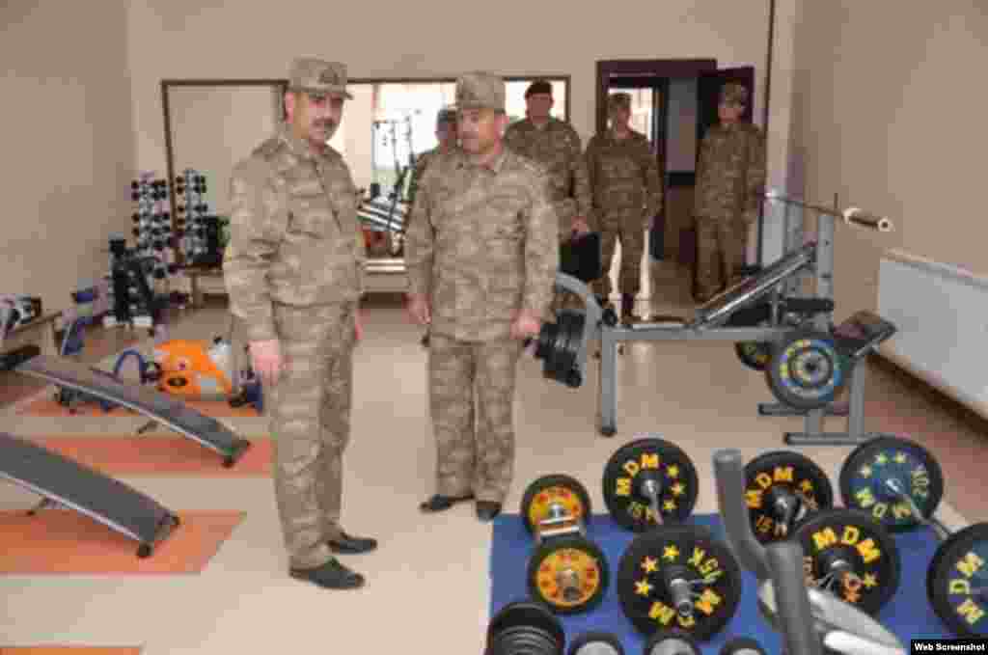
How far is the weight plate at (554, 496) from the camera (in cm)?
357.6
